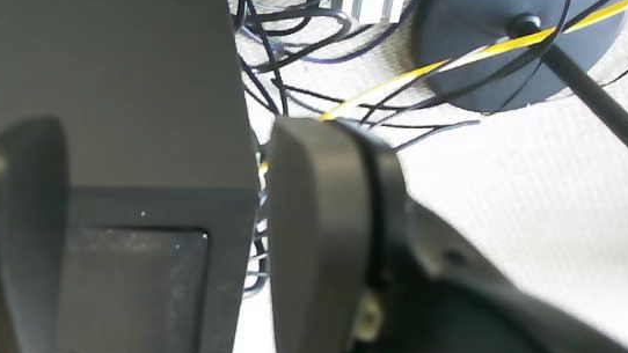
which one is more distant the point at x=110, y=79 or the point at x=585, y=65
the point at x=585, y=65
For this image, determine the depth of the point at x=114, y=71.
~22.3 centimetres
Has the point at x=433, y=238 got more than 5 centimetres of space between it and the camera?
yes
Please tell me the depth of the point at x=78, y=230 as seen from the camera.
~18.7 centimetres
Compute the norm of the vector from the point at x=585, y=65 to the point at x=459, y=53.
~15.1 centimetres
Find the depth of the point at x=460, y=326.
~8.1 centimetres
